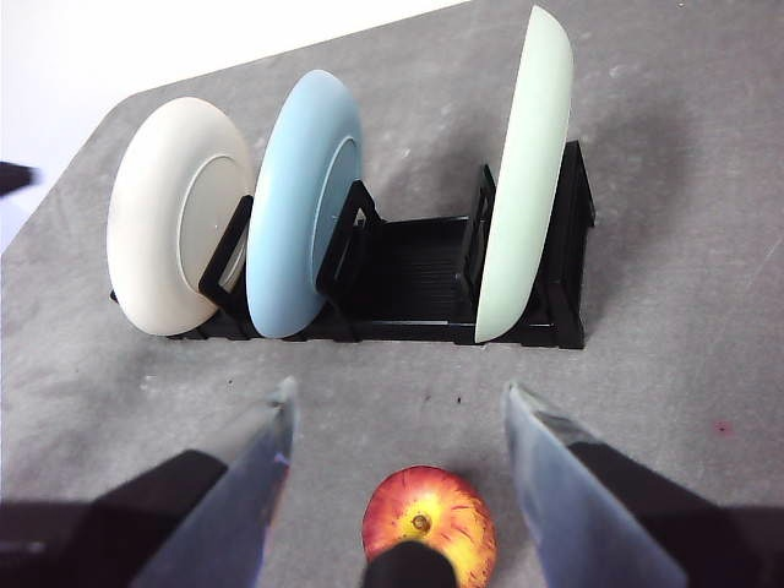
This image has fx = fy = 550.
Give the along-axis distance from the fingertip plane to the apple at (431,521).
1. 9.8 inches
2. 4.5 inches
3. 21.3 inches
-> 2.
Looking at the gripper, is the apple at (431,521) off to its left or its right?
1. right
2. left
-> 1.
vertical gripper-frame offset to the apple at (431,521)?
1. down by 5.8 inches
2. up by 5.8 inches
-> 1.
